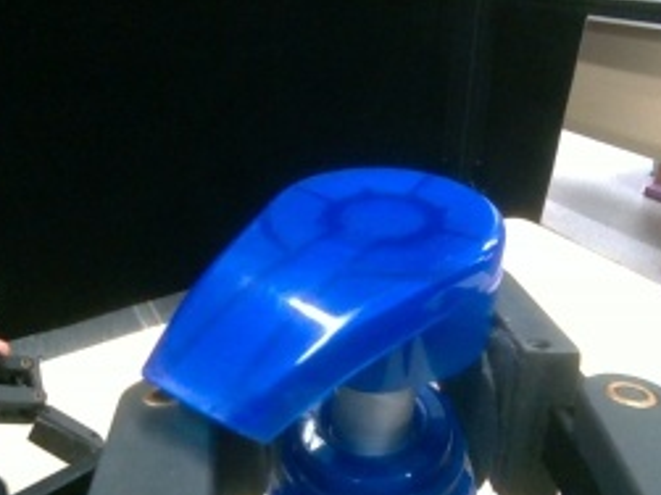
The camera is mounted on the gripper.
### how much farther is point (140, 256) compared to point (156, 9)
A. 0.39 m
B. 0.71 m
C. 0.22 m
C.

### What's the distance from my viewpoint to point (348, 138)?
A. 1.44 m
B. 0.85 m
A.

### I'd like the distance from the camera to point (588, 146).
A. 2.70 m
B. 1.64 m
A.

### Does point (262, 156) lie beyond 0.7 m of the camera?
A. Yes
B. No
A.

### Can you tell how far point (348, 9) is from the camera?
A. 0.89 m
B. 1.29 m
B.

